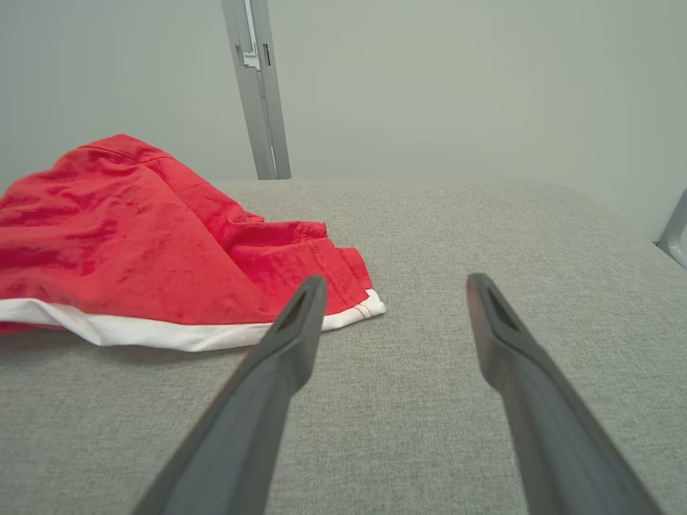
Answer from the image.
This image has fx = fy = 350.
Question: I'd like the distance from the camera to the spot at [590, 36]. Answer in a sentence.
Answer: The spot at [590, 36] lies at roughly 60.0cm from the camera.

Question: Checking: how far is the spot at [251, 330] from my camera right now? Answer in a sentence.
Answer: In camera coordinates, the spot at [251, 330] has a depth of 22.4cm.

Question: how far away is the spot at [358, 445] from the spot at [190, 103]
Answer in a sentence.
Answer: Between the spot at [190, 103] and the spot at [358, 445], the distance is 73.8cm.

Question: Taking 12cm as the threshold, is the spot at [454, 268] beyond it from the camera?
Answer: Yep.

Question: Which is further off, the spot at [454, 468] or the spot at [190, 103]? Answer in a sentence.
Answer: As for the spot at [454, 468] and the spot at [190, 103], the farther away is the spot at [190, 103].

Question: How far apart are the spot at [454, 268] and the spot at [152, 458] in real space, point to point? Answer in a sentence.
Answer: Measured point to point, the spot at [454, 268] and the spot at [152, 458] are 23.6cm apart.

